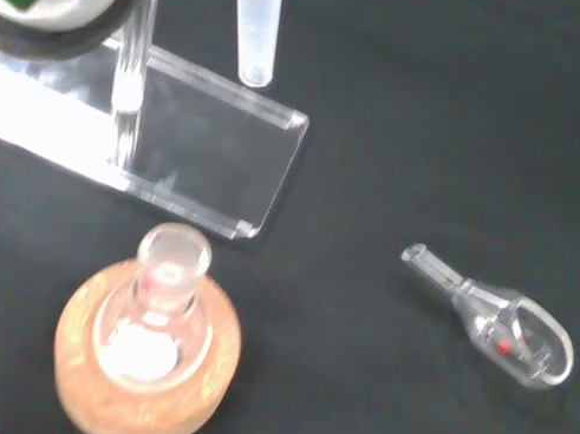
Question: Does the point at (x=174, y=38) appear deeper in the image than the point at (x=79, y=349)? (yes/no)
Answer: yes

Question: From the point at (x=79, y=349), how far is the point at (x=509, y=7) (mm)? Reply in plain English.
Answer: Roughly 442 mm.

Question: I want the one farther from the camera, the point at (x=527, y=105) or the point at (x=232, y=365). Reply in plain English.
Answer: That's the point at (x=527, y=105).

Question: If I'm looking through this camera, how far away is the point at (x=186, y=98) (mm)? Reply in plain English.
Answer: Depth: 435 mm.

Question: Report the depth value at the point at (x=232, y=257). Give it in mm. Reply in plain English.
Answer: The point at (x=232, y=257) sits about 384 mm away.

